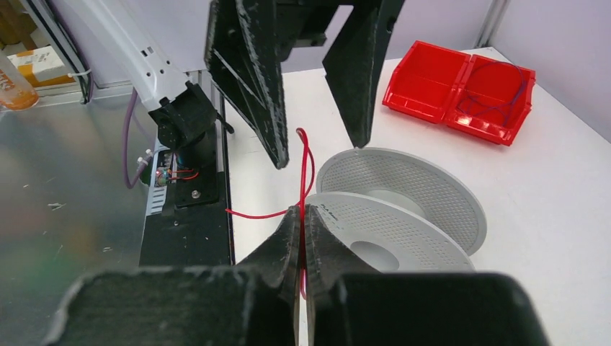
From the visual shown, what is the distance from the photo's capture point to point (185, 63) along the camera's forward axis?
755mm

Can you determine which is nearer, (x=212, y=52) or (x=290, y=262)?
(x=290, y=262)

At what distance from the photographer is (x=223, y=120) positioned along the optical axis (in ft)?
2.011

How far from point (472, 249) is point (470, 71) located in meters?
0.396

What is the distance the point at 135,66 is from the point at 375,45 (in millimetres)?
352

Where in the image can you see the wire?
[305,155]

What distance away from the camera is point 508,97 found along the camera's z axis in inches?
24.75

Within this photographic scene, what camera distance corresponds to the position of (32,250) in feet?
1.514

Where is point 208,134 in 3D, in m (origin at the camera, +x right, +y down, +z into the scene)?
(-0.186, -0.073, 0.605)

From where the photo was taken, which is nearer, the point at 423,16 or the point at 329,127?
the point at 329,127

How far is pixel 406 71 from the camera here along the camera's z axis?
649mm

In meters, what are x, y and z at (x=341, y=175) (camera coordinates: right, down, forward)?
(0.044, 0.004, 0.358)

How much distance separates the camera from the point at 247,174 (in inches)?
21.48

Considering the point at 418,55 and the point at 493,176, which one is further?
the point at 418,55

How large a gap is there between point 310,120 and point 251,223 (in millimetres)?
260

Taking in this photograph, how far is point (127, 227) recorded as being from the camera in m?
0.482

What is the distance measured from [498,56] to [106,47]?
0.859 metres

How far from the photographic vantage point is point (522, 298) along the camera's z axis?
0.100ft
